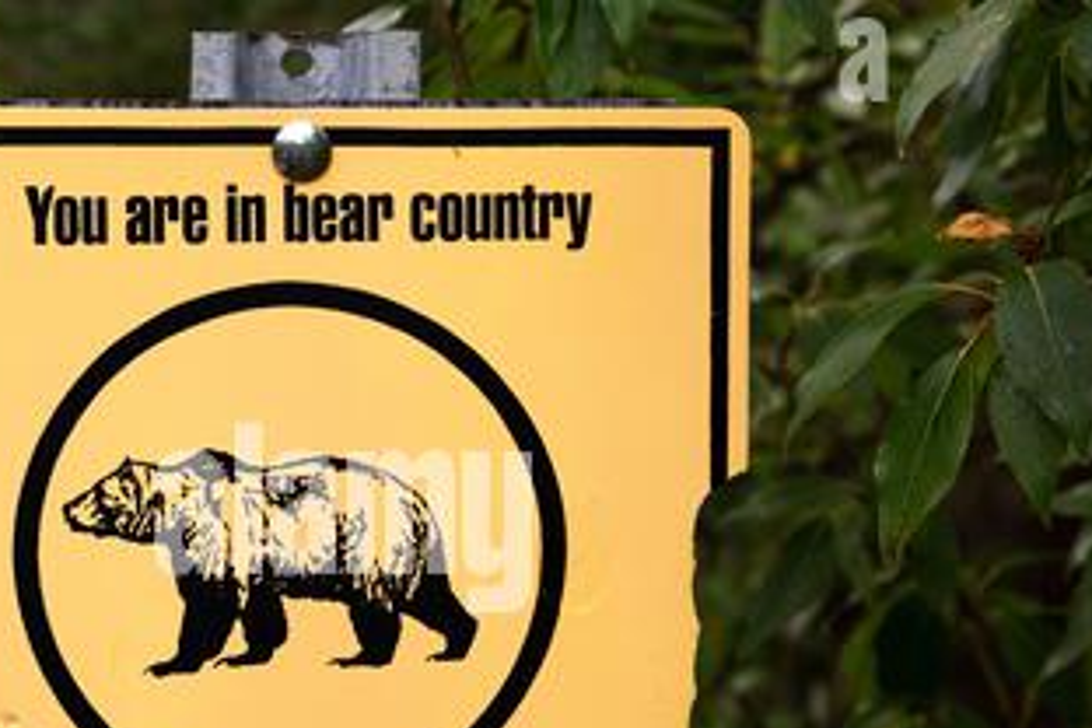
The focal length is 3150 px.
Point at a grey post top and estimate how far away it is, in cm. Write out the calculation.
Position in the image: (302, 68)
Opposite edges: (190, 68), (418, 64)
Span in pixels = sqrt((418 - 190)^2 + (68 - 64)^2) = 228 px
Physical span: about 8.1 cm
Distance from the camera = focal length * physical span / span in pixels = 3150 * 8.1 / 228 = 111.9 cm
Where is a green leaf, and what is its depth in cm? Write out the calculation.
Position in the image: (925, 449)
Opposite edges: (887, 554), (964, 351)
Span in pixels = sqrt((964 - 887)^2 + (554 - 351)^2) = 217 px
Physical span: about 7.7 cm
Distance from the camera = focal length * physical span / span in pixels = 3150 * 7.7 / 217 = 111.8 cm
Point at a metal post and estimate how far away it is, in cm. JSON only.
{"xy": [302, 82], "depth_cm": 112.5}
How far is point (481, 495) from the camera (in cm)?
110.9
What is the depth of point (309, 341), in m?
1.103
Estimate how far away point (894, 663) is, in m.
1.380
